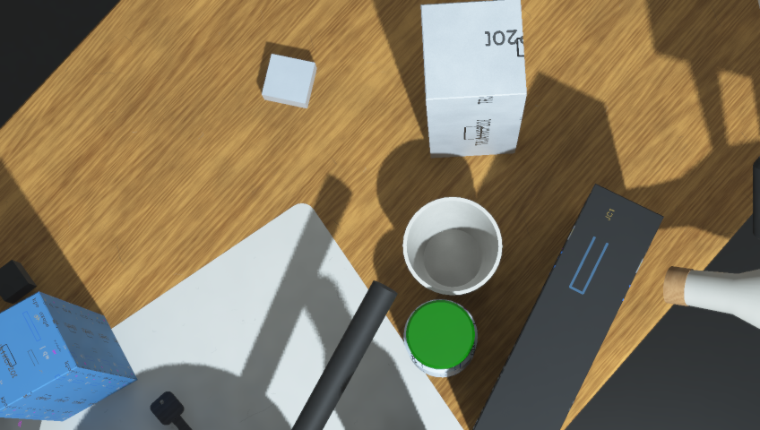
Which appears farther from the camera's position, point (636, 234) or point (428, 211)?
point (428, 211)

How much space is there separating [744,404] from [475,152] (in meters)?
0.994

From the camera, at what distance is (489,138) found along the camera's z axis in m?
1.221

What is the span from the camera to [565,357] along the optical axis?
1.109 metres

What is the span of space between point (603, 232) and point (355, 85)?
0.298 meters

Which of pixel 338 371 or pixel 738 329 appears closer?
pixel 338 371

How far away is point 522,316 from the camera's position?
126.6 cm

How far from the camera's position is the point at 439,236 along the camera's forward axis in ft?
4.190

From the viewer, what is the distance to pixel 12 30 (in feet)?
7.383

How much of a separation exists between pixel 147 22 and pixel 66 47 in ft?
3.144

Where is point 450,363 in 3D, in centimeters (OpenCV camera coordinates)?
(5.6, 11.9, 116.2)

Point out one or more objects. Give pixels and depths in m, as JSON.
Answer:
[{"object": "cup", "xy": [453, 245], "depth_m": 1.275}, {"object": "jar", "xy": [440, 338], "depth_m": 1.166}]

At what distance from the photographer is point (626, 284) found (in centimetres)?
111.5

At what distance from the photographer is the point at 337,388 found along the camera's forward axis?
3.731ft

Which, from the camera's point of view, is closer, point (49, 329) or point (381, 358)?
point (49, 329)

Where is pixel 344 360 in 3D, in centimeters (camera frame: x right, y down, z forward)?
(-2.8, 11.4, 113.5)

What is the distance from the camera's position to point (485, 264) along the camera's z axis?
1.246 meters

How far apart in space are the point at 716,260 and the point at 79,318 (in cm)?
121.6
